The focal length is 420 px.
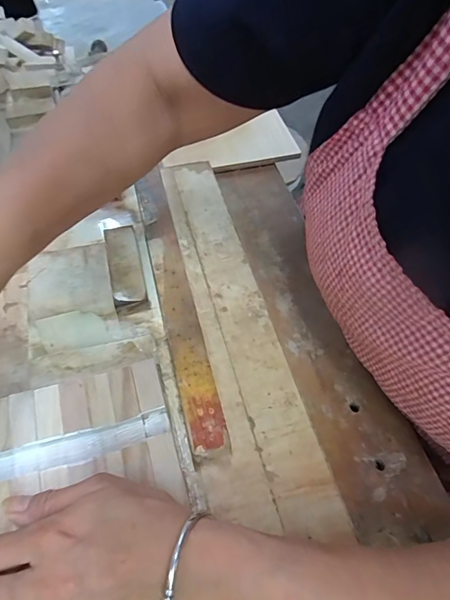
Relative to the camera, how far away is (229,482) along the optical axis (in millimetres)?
293

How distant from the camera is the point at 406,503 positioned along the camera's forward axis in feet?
1.032

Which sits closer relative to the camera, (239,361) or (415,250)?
(415,250)

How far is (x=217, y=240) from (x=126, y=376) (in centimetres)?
18.3

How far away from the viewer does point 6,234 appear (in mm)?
211

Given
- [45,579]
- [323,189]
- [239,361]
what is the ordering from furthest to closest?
[239,361] > [323,189] > [45,579]

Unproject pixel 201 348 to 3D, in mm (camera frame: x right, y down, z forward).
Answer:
(-19, 40, 336)

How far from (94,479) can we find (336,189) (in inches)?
9.06

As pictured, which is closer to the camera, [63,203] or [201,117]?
[63,203]

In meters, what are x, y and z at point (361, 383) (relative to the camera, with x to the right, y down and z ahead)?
(0.120, 0.074, 0.369)

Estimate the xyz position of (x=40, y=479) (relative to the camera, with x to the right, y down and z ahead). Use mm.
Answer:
(-118, 115, 256)

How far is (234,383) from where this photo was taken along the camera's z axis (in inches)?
13.36

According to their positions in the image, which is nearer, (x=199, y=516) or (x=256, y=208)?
(x=199, y=516)

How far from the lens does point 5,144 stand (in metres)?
0.527

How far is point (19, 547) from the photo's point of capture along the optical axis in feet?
0.692

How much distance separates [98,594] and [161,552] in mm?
35

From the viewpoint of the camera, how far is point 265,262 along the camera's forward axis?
1.449ft

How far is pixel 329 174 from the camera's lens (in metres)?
0.277

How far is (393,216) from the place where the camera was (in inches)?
8.51

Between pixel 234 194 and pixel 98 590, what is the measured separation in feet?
1.342

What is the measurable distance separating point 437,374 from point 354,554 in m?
0.102

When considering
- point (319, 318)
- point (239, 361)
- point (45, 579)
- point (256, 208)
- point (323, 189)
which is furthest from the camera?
point (256, 208)

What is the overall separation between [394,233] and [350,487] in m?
0.207
